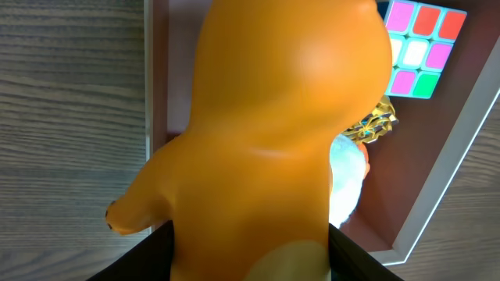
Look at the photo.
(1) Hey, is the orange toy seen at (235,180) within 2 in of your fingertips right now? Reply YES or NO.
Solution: YES.
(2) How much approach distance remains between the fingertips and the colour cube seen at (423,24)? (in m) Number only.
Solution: 0.099
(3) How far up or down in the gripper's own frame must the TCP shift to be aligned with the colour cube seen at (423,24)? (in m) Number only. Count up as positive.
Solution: 0.069
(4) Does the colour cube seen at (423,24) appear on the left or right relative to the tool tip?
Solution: right
